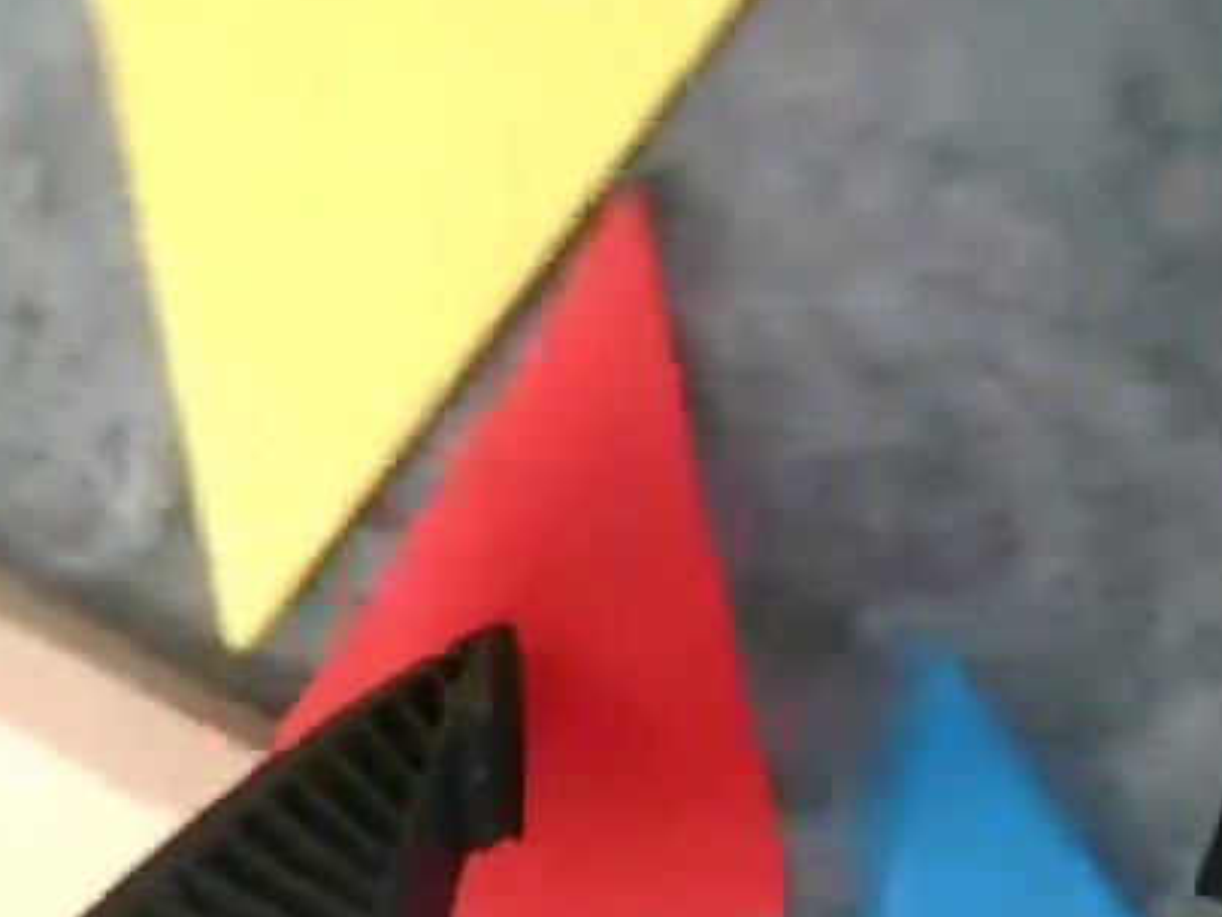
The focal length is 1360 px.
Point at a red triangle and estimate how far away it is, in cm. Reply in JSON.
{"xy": [567, 534], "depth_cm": 12.8}
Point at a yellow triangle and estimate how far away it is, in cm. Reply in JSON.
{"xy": [391, 52], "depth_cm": 12.1}
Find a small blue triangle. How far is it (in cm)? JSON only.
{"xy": [990, 900], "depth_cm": 13.2}
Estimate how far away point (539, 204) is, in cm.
12.3
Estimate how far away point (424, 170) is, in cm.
12.3
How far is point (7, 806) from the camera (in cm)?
13.8
